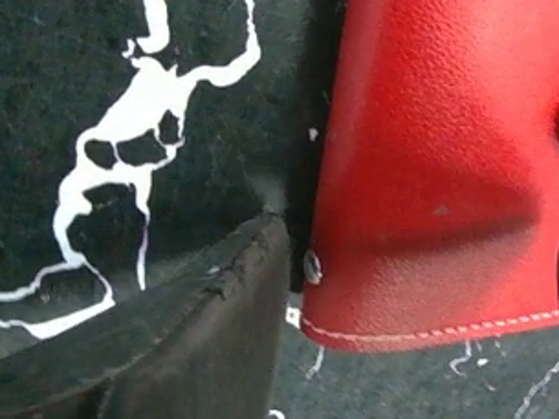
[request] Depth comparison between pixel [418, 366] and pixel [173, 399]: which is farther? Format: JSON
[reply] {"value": "pixel [418, 366]"}
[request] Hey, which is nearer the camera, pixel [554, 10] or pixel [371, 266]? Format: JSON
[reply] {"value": "pixel [554, 10]"}
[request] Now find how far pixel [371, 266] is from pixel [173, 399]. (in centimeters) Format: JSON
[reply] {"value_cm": 6.5}
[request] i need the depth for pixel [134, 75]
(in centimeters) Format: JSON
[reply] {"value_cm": 13.6}
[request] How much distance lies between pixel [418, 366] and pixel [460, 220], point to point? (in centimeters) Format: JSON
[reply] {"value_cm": 6.0}
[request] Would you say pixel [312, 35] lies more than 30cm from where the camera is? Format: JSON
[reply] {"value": false}
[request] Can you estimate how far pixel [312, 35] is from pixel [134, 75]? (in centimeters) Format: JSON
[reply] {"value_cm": 3.1}
